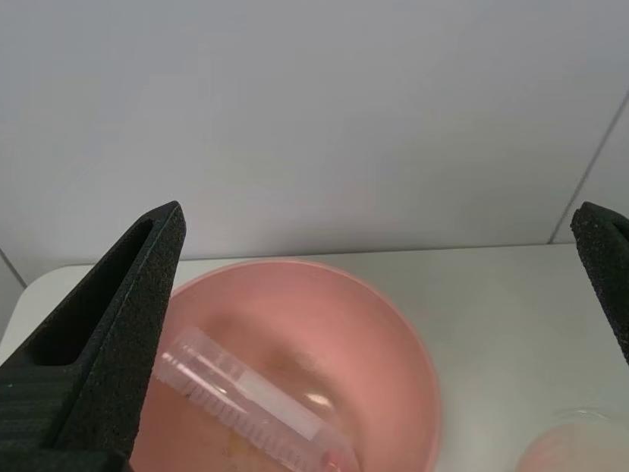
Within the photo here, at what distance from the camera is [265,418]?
0.26m

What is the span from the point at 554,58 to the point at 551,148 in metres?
0.07

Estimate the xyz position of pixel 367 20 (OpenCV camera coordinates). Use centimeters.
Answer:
(2.6, -10.5, 23.6)

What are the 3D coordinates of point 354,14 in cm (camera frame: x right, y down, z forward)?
(2.0, -10.7, 23.4)

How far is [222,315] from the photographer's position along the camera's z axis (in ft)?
0.91

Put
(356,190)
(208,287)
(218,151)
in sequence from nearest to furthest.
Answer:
(208,287), (218,151), (356,190)

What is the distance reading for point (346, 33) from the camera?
240mm

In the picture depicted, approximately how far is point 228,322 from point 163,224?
7.16 inches

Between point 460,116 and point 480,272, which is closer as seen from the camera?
point 460,116

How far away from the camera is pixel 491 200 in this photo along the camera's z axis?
336 millimetres

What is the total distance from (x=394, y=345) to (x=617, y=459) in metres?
0.15

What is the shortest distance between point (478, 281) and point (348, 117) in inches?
6.30

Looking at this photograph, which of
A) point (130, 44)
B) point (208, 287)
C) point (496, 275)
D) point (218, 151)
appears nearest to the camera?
point (130, 44)

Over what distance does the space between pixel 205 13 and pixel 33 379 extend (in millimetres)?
202

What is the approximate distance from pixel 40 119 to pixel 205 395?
6.66 inches

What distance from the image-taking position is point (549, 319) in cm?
33.1

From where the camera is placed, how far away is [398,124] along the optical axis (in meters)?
0.28

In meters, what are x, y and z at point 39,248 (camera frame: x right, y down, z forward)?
(-0.187, 0.008, 0.342)

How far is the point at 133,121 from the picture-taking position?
0.887 feet

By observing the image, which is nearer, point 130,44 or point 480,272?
point 130,44

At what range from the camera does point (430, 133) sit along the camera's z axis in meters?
0.29

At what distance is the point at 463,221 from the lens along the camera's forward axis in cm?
35.2
